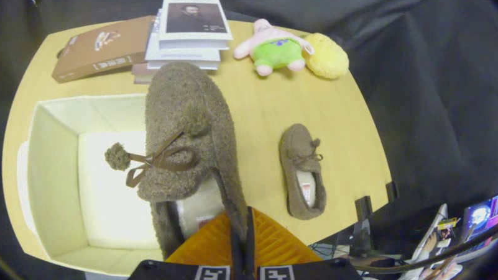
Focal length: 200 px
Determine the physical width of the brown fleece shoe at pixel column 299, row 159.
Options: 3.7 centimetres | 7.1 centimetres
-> 7.1 centimetres
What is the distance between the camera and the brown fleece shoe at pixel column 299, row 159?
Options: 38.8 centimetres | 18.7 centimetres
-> 38.8 centimetres
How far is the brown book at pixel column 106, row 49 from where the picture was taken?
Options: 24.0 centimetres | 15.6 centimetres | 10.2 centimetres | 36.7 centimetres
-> 36.7 centimetres
